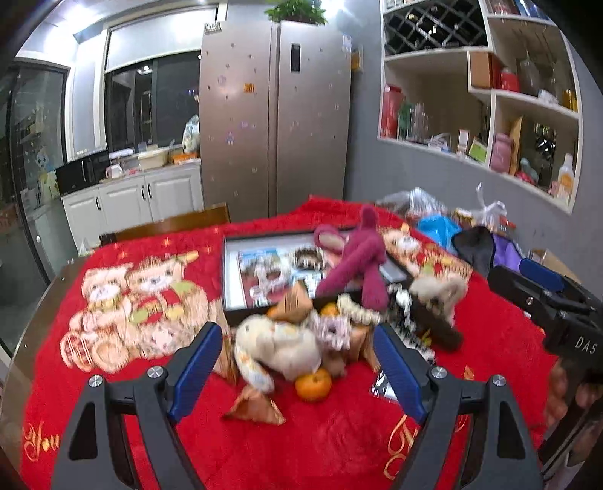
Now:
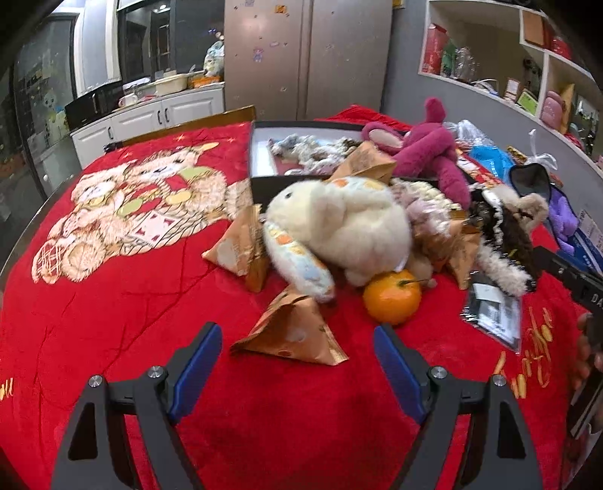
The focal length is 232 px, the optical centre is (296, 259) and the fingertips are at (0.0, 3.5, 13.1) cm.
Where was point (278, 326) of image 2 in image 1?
[243, 406]
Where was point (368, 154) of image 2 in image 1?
[295, 297]
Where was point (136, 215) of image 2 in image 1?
[146, 324]
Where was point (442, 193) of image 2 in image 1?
[359, 304]
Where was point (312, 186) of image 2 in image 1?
[259, 326]
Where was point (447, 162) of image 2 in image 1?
[372, 269]
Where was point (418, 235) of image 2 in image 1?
[326, 349]
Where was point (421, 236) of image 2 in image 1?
[329, 349]
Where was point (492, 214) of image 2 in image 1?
[402, 313]
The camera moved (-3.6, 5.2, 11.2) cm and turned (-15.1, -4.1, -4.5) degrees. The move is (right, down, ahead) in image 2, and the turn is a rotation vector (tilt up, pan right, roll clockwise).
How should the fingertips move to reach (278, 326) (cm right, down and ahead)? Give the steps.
Same point in image 1: (243, 406)
Lens distortion: too large to triangulate
Estimated depth ≈ 11.1 cm
Right of the camera = (x − centre x) × depth ÷ focal length = (278 − 296) × 11.1 ÷ 232 = -0.9 cm
Down from the camera = (y − centre y) × depth ÷ focal length = (326 − 259) × 11.1 ÷ 232 = 3.2 cm
From the fingertips = (right, down, depth) − fingertips = (-0.9, 3.2, 11.1) − (0.0, 3.5, 13.1) = (-0.9, -0.3, -2.0) cm
Between the fingers? yes
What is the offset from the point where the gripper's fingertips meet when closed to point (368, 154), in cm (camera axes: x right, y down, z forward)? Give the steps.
Same point in image 1: (295, 297)
Lens distortion: too large to triangulate
Estimated depth ≈ 15.3 cm
Right of the camera ≈ 5.3 cm
Down from the camera ≈ -7.8 cm
From the fingertips = (right, down, depth) − fingertips = (5.3, -7.8, 15.3) − (0.0, 3.5, 13.1) = (5.3, -11.3, 2.2) cm
Between the fingers? no
